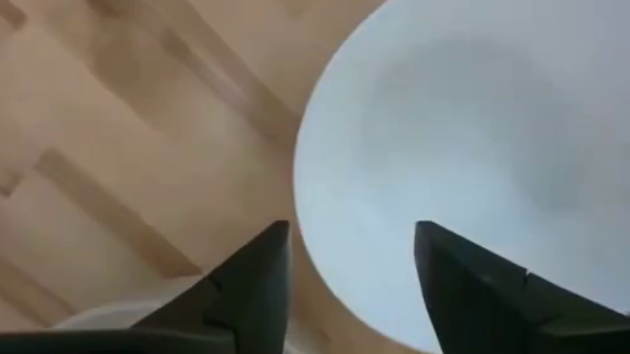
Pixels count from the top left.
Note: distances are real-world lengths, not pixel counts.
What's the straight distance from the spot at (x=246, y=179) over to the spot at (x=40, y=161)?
~10.9 centimeters
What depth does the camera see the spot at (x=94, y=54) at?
~20.4 centimeters
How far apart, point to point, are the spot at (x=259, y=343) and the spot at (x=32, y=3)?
~21.1 centimeters
